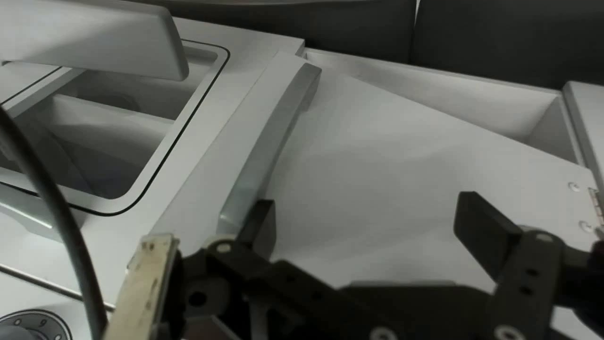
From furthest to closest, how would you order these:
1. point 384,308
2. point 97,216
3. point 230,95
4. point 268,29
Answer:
point 268,29 → point 230,95 → point 97,216 → point 384,308

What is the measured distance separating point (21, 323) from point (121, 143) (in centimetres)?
19.4

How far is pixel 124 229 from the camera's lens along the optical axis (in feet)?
0.664

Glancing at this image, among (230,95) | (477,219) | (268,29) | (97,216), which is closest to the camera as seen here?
(477,219)

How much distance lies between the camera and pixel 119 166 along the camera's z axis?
35.8 centimetres

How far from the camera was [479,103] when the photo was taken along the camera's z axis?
0.335 metres

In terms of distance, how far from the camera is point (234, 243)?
11.2 centimetres

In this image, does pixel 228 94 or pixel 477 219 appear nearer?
pixel 477 219

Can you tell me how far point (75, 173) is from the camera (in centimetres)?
37.7

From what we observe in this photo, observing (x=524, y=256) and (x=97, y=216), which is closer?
(x=524, y=256)

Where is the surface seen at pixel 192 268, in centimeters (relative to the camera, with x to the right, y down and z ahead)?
(-3.4, 3.1, 10.9)

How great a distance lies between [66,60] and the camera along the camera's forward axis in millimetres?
279

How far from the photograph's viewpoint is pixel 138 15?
0.739ft

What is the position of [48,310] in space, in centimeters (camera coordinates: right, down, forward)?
(-12.4, 6.9, 17.0)

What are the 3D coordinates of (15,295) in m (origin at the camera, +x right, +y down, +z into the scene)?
(-0.144, 0.063, 0.175)

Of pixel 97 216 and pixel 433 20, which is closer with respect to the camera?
pixel 97 216

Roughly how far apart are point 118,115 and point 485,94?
0.336 metres

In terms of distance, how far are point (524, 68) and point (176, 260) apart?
0.373 m

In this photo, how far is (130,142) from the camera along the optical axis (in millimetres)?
323

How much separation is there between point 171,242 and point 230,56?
0.266 m

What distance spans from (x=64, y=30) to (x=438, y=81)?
31.7 centimetres

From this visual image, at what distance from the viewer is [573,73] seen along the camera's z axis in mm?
323

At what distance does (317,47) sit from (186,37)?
145 millimetres
